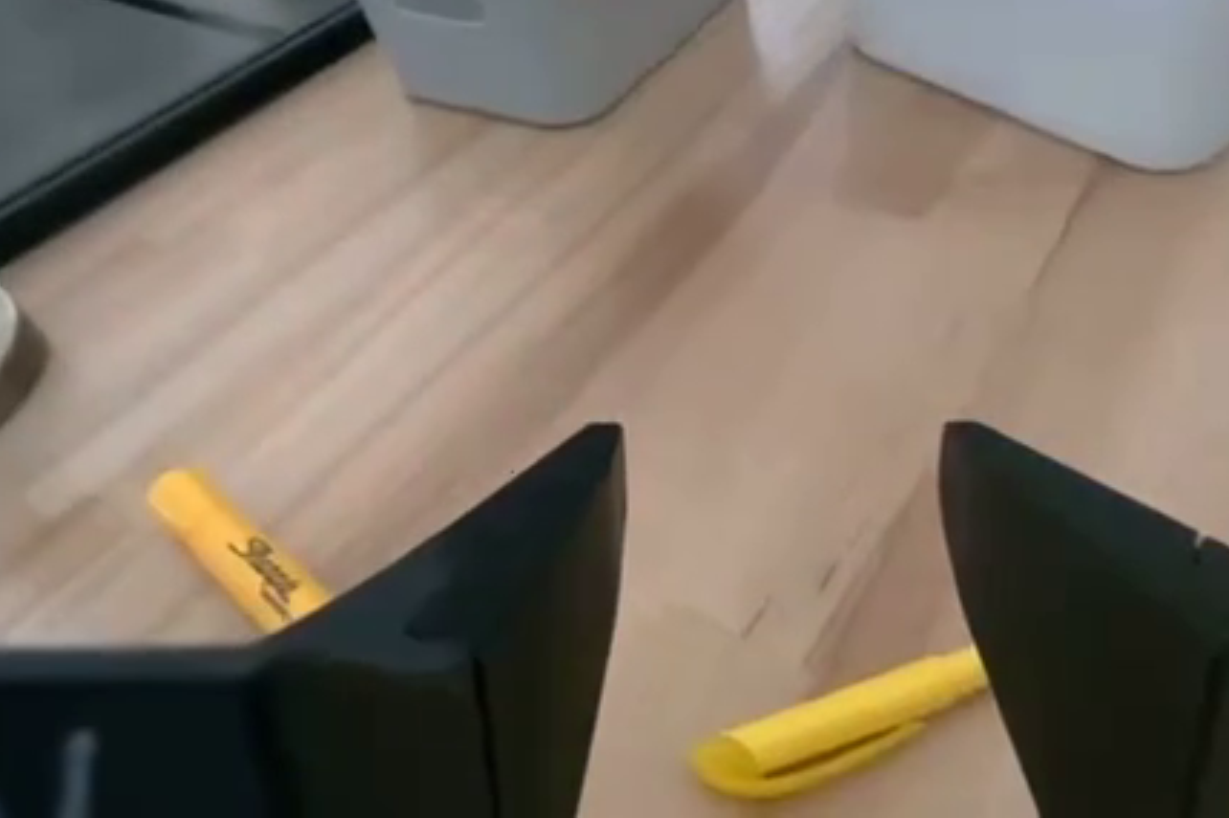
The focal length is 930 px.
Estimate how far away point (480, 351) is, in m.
0.327
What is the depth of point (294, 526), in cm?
27.9
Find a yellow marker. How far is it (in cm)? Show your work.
Pixel: (791, 750)
Endpoints: (830, 696), (856, 766)
Apparent size = sqrt((856 - 830)^2 + (766 - 696)^2) = 75 px
Physical size ≈ 1.6 cm
Distance from the camera = focal length * physical size / apparent size = 930 * 1.6 / 75 = 19.8 cm
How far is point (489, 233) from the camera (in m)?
0.379
